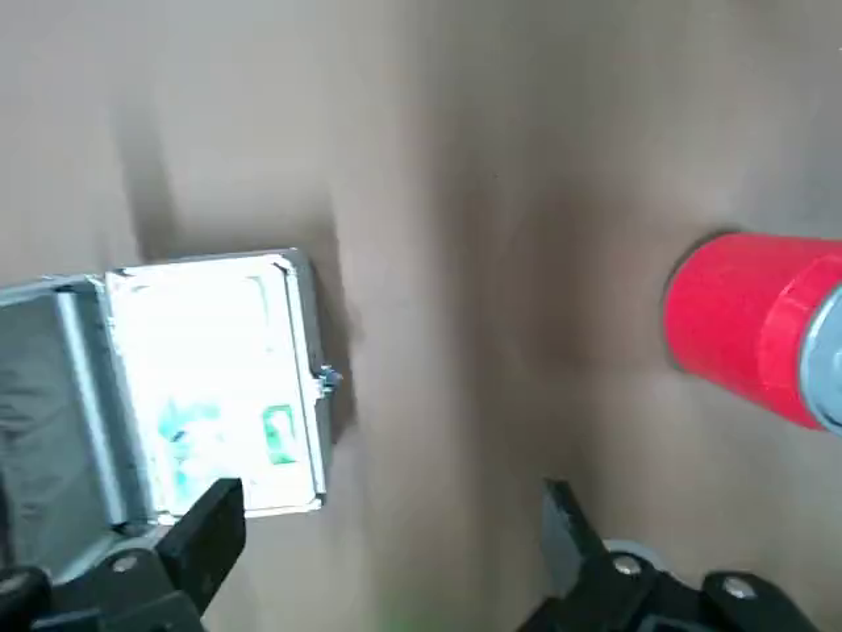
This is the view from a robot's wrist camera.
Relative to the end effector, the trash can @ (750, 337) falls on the right.
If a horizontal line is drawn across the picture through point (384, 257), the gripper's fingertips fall below it.
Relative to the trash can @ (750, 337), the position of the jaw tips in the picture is lower.
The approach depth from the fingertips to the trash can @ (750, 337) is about 32.1cm.
